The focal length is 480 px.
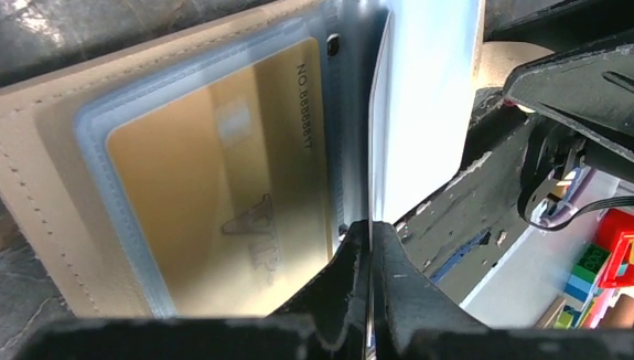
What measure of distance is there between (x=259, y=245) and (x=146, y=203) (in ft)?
0.13

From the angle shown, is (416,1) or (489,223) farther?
(489,223)

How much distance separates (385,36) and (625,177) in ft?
0.89

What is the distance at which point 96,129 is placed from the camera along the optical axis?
92 millimetres

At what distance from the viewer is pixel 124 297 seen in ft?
0.37

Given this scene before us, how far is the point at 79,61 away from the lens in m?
0.09

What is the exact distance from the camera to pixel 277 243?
14.4cm

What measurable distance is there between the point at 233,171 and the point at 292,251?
0.04 meters

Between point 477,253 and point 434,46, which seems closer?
point 434,46

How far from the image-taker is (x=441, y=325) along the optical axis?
0.240ft

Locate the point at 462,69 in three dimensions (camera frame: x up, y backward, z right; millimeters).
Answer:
(42, -174, 55)

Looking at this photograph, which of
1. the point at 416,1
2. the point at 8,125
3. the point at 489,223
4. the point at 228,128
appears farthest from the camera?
the point at 489,223

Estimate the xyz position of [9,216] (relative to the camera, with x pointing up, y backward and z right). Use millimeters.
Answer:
(-7, -95, -56)

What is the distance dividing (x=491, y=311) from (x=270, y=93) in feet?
1.10

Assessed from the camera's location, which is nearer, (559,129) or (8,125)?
(8,125)

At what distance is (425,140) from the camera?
17.8 centimetres

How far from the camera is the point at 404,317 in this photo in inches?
3.03

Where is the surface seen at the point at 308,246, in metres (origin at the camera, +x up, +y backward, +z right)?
(-0.021, -0.156, -0.002)

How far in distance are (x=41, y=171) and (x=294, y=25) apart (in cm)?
6.2

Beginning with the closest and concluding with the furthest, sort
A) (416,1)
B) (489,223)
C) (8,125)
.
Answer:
(8,125) < (416,1) < (489,223)

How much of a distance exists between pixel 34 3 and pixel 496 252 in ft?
1.00

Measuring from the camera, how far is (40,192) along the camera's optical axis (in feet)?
0.30

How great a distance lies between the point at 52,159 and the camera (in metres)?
0.09
